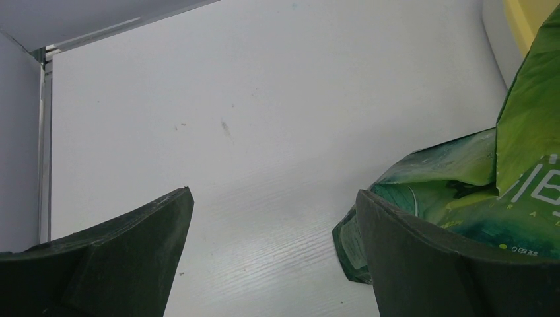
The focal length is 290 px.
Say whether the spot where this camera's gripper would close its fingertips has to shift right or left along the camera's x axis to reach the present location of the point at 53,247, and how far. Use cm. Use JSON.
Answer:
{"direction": "left", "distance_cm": 5.5}

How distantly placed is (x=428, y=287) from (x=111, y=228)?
0.311 ft

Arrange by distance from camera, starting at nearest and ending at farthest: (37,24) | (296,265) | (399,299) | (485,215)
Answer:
(399,299)
(485,215)
(296,265)
(37,24)

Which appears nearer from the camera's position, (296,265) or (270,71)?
(296,265)

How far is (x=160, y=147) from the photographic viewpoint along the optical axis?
417 mm

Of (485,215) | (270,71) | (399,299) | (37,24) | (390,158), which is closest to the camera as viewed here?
(399,299)

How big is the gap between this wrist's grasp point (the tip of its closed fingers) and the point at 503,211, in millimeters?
162

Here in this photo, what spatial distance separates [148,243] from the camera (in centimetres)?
10.2

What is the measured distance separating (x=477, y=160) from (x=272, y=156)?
0.261m

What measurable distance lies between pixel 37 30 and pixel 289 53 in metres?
0.463

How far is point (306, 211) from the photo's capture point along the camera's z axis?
35.8 cm

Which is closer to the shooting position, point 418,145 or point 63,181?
point 418,145

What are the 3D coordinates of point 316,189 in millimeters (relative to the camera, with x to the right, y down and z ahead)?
(42, 36, 368)

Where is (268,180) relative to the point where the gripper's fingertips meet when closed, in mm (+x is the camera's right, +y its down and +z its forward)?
(-16, 8, 230)

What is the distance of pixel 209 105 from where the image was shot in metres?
0.437

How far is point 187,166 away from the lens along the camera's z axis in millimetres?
401

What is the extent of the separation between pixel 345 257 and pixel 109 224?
0.256 m

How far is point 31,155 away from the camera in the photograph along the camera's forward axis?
445 millimetres

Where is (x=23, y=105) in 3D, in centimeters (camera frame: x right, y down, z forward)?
(-44.7, -9.6, 48.6)

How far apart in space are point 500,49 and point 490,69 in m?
0.028

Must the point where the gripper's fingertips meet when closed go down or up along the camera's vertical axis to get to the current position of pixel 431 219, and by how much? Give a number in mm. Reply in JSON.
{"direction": "down", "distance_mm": 20}

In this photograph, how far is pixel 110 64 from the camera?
495 mm

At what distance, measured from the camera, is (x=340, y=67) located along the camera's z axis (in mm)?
439

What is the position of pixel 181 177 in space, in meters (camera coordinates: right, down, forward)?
(-0.141, 0.021, 0.395)

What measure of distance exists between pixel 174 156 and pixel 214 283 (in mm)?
183

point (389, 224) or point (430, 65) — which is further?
point (430, 65)

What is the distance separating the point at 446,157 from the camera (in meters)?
0.212
